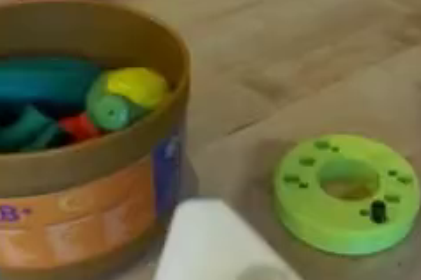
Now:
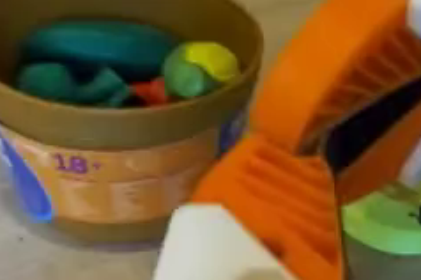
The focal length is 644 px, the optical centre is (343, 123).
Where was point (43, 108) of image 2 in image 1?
out of view
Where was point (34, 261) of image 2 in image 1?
out of view
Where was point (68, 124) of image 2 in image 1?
out of view
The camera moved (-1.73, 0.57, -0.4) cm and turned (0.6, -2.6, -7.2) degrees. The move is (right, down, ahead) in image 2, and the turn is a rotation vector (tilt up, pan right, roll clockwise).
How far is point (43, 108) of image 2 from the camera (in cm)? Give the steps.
Same point in image 1: out of view, so can't triangulate
Estimated depth ≈ 26.5 cm
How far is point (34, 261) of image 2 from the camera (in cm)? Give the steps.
Same point in image 1: out of view, so can't triangulate
Estimated depth ≈ 31.9 cm
